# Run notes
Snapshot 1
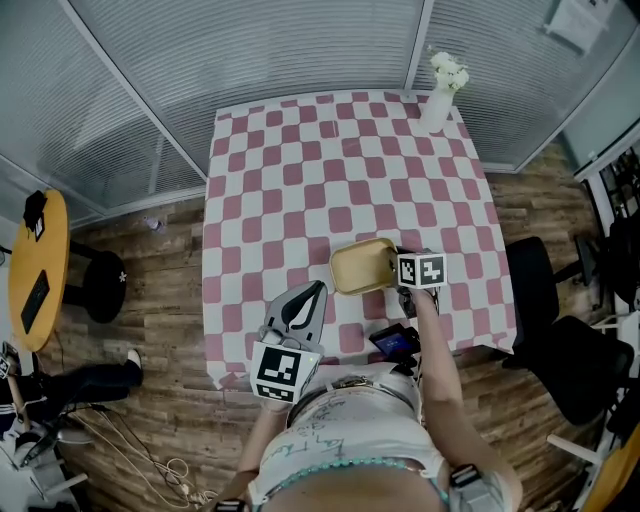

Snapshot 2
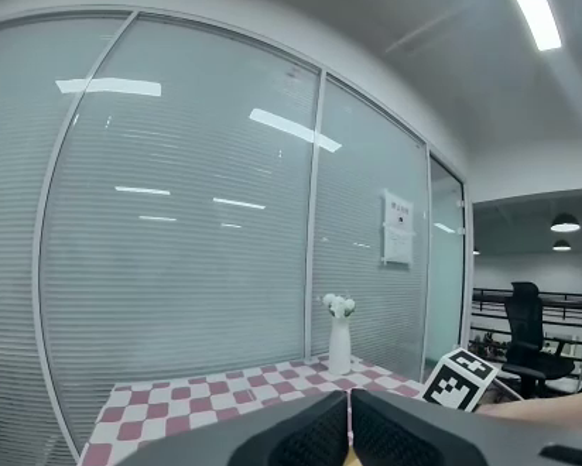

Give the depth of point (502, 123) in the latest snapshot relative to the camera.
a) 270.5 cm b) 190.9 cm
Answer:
b)
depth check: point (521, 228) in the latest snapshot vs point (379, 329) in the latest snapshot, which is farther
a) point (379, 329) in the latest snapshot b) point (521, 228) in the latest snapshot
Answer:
b)
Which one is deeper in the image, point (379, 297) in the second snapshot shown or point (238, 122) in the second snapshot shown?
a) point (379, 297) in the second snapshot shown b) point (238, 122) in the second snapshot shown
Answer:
a)
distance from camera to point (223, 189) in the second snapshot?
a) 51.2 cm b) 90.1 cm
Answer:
b)
